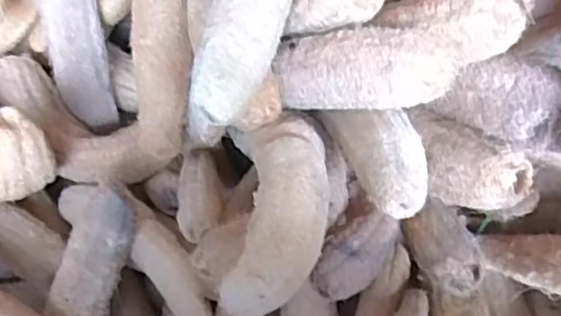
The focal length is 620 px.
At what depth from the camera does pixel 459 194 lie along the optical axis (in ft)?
2.233

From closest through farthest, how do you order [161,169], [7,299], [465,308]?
[7,299] < [465,308] < [161,169]

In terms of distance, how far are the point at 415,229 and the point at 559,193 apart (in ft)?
0.753

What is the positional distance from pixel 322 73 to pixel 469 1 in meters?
0.155

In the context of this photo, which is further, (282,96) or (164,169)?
(164,169)

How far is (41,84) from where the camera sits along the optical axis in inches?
35.97

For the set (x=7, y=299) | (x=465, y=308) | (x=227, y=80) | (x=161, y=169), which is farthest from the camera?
(x=161, y=169)

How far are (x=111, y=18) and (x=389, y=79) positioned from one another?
0.488m

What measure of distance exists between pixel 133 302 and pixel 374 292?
0.349 m

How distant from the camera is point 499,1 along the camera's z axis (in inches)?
23.29

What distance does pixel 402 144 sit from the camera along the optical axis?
593 millimetres

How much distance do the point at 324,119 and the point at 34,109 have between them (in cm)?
40.9

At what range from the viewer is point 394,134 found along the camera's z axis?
60.2 centimetres

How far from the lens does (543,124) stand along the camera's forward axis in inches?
24.42

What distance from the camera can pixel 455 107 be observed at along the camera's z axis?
0.716m

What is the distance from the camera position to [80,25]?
869 mm

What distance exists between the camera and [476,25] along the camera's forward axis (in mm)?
601

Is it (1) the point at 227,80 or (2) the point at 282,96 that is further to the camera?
(2) the point at 282,96

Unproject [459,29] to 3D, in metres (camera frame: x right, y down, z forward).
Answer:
(0.171, -0.121, 0.607)

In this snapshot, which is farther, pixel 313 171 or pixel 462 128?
pixel 462 128

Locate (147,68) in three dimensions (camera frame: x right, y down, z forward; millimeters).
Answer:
(-165, -109, 776)

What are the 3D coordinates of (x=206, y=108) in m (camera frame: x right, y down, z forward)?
(-0.072, -0.047, 0.602)

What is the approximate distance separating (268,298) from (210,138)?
0.890 feet
